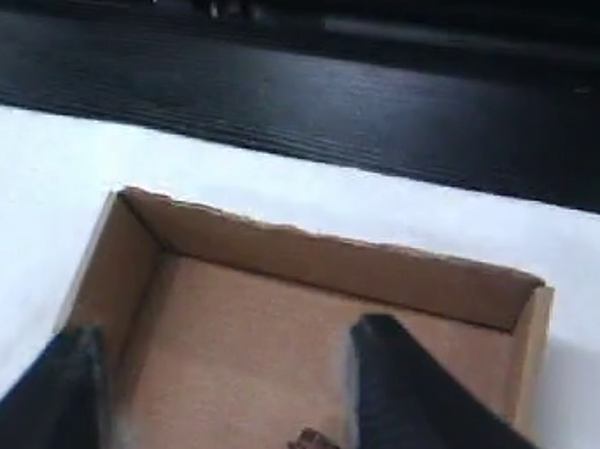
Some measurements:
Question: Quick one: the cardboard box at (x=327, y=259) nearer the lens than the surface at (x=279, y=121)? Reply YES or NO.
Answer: YES

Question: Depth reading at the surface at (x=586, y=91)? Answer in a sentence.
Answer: That's 28.2 cm.

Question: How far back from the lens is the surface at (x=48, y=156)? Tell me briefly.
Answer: Somewhere near 28.8 cm.

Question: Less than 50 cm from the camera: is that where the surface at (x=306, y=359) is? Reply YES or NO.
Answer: YES

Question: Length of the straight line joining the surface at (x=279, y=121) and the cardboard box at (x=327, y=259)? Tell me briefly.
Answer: Best guess: 6.8 cm.

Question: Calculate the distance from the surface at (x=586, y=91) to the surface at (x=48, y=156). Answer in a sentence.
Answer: It comes to 17.9 cm.

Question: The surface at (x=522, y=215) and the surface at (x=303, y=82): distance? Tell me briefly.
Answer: Around 8.3 cm, point to point.

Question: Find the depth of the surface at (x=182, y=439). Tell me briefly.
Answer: Looks like 25.7 cm.

